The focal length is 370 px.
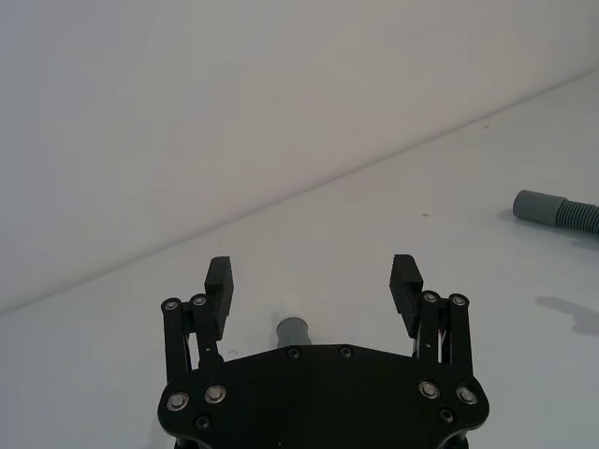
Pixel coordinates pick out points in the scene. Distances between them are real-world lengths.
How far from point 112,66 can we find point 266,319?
28.9 centimetres

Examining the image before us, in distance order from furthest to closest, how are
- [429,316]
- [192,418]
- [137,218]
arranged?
[137,218] > [429,316] > [192,418]

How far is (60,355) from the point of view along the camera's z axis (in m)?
0.358

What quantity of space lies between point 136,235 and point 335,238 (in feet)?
0.815

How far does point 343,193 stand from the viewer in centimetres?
49.9

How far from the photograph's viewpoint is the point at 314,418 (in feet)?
0.311

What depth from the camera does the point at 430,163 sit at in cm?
51.7

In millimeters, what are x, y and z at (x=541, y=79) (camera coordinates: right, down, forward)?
(447, -270, 672)

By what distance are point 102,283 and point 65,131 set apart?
0.185 m

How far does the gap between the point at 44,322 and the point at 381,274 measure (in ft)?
1.225

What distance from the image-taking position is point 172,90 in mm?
397

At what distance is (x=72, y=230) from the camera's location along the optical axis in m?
0.423

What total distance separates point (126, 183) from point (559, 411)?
17.20 inches

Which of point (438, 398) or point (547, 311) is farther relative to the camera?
point (547, 311)

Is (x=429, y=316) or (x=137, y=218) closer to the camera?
(x=429, y=316)

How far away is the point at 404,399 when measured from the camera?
9.9 cm

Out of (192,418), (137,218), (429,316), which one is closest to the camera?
(192,418)

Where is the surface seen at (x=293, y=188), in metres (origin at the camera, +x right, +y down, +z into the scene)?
(-0.008, -0.053, 0.535)

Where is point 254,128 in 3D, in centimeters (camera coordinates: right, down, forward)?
(-5.7, -12.2, 46.6)

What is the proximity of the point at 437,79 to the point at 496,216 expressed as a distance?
0.945 feet

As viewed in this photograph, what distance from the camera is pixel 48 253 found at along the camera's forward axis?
1.387 feet

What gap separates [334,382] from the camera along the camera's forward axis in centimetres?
10.4

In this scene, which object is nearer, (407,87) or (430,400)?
(430,400)
